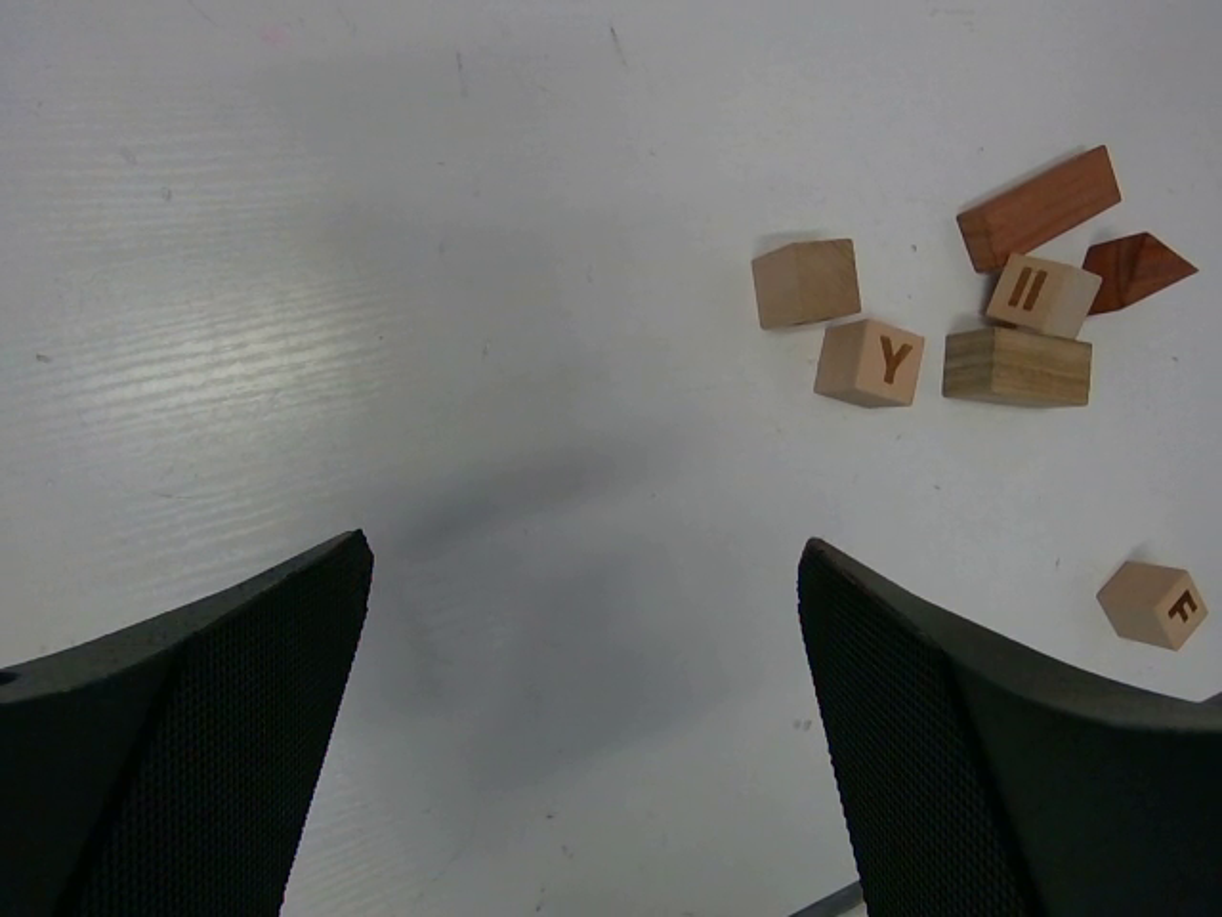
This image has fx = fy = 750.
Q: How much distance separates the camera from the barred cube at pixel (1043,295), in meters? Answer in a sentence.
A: The barred cube at pixel (1043,295) sits 0.333 meters from the camera.
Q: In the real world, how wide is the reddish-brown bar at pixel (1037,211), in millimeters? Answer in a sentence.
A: Edge to edge, the reddish-brown bar at pixel (1037,211) spans 31 millimeters.
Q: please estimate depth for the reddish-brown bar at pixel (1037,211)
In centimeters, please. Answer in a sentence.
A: In this image, the depth of the reddish-brown bar at pixel (1037,211) is roughly 34.9 centimeters.
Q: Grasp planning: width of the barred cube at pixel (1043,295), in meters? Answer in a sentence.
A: The barred cube at pixel (1043,295) is approximately 0.041 meters in width.
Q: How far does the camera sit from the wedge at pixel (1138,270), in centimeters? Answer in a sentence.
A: The camera sees the wedge at pixel (1138,270) at a depth of 35.1 centimeters.
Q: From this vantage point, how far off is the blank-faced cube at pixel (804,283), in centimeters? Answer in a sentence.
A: In camera coordinates, the blank-faced cube at pixel (804,283) has a depth of 29.1 centimeters.
